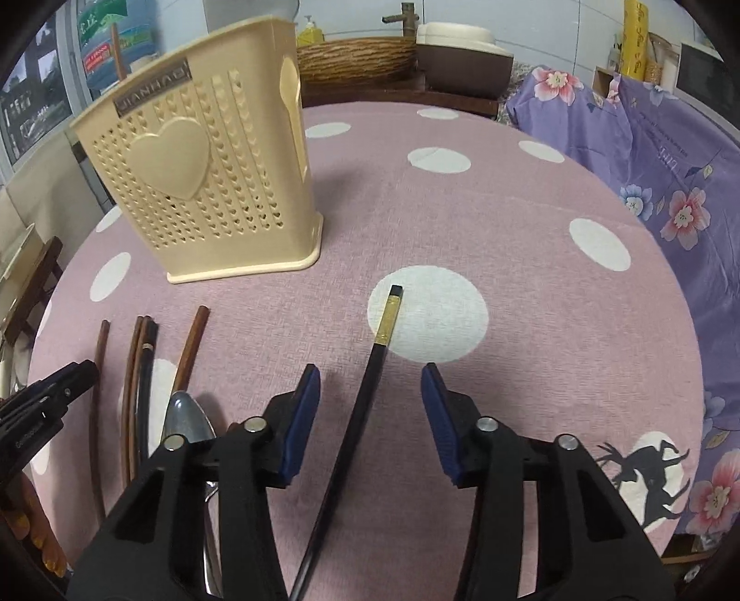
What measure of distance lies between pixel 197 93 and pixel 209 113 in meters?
0.013

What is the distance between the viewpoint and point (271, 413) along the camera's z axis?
0.082 meters

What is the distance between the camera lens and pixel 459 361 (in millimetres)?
143

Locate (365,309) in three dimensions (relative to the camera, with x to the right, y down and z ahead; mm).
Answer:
(-3, 7, 166)

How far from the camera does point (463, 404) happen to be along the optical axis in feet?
0.277

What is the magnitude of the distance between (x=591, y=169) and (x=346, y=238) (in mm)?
643

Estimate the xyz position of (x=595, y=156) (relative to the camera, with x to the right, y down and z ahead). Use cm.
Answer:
(52.6, -33.1, 44.5)

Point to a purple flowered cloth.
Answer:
[671, 185]

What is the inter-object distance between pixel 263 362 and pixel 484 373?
12.0cm

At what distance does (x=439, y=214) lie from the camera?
22.0cm

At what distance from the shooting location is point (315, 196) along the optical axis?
0.247 m

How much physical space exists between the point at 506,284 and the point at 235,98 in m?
0.187

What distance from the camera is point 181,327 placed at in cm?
16.6

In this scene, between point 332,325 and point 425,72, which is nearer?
point 332,325

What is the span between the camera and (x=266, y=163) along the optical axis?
127 millimetres

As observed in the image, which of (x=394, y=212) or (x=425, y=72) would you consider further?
(x=425, y=72)

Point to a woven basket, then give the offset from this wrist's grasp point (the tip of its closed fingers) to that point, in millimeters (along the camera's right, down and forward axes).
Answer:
(356, 58), offset (-35, -632, 390)

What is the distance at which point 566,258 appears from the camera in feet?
0.603

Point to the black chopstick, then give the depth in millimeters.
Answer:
(366, 398), 133 millimeters

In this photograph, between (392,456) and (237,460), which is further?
(392,456)
